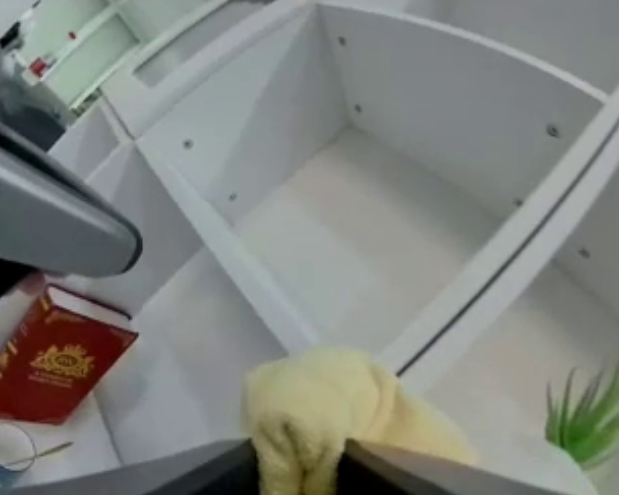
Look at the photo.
Q1. Distance of the cloth seen at (316, 426) from the lens? Use a full sentence.
A1. Looking through the camera, the cloth seen at (316, 426) is about 8.9 cm away.

Q2. How far would I have to move to get from pixel (82, 367) to pixel (60, 51) in a straight line? Tell me briefly.
A2. Straight-line distance, pixel (82, 367) to pixel (60, 51): 712.1 cm.

Q3. From where the camera is, is pixel (410, 47) the more distant one compared to pixel (336, 453)? Yes or no?
A3. Yes

Q4. Of pixel (469, 168) and pixel (60, 51), which is a longer way from the camera? Use a full sentence.
A4. Looking at pixel (469, 168) and pixel (60, 51), the one further back is pixel (60, 51).

Q5. please estimate depth for pixel (477, 76)
Use a full sentence.
A5. Pixel (477, 76) sits 28.9 cm from the camera.

Q6. How much larger is the depth of pixel (157, 369) than that of pixel (82, 367)? Use a full sentence.
A6. The extra depth of pixel (157, 369) over pixel (82, 367) is 10.0 cm.

Q7. How far is pixel (157, 369) from the cloth seen at (316, 426)? Use a full sentence.
A7. As the crow flies, pixel (157, 369) to the cloth seen at (316, 426) is 54.9 cm.

